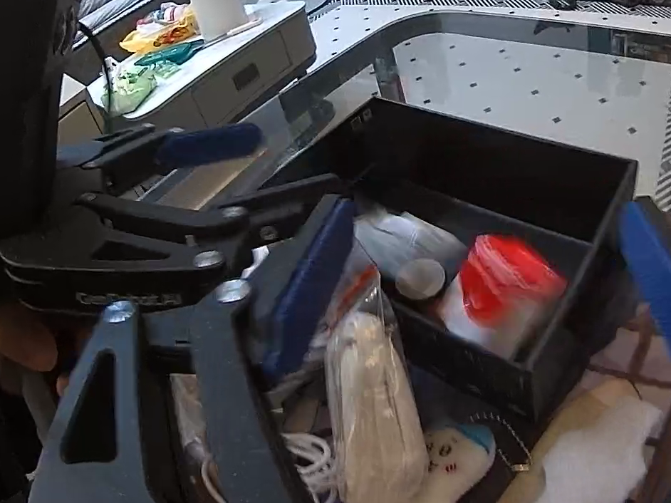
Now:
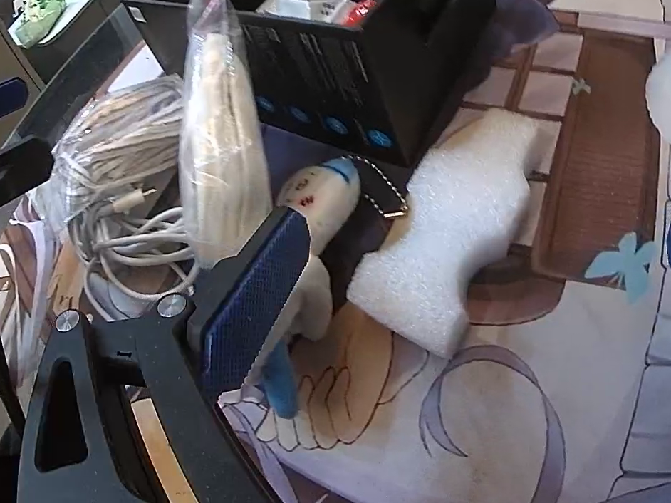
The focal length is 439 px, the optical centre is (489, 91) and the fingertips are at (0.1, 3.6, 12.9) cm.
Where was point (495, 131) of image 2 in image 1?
[622, 415]
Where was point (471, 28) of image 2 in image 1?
[603, 289]
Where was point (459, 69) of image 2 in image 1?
[589, 331]
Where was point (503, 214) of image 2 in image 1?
[621, 489]
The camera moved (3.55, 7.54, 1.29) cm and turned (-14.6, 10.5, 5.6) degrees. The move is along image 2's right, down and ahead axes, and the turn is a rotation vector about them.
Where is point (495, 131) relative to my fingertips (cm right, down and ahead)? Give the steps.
In image 1: (622, 415)
Lens distortion: too large to triangulate
Estimated depth ≈ 16.3 cm
Right of the camera = (x - centre x) × depth / focal length = (495 - 489) × 16.3 / 439 = 0.2 cm
Down from the camera = (y - centre y) × depth / focal length = (131 - 91) × 16.3 / 439 = 1.5 cm
Offset = (right, down, depth) - fingertips = (0.2, 1.5, 16.3) - (0.1, 3.6, 12.9) = (0.1, -2.1, 3.4) cm
If I closed now, would that point be between the fingertips? no
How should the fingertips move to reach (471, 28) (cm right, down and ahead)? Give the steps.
In image 1: (603, 289)
Lens distortion: too large to triangulate
Estimated depth ≈ 21.7 cm
Right of the camera = (x - centre x) × depth / focal length = (471 - 489) × 21.7 / 439 = -0.9 cm
Down from the camera = (y - centre y) × depth / focal length = (28 - 91) × 21.7 / 439 = -3.1 cm
Offset = (right, down, depth) - fingertips = (-0.9, -3.1, 21.7) - (0.1, 3.6, 12.9) = (-1.0, -6.7, 8.8) cm
If I closed now, would that point be between the fingertips? no
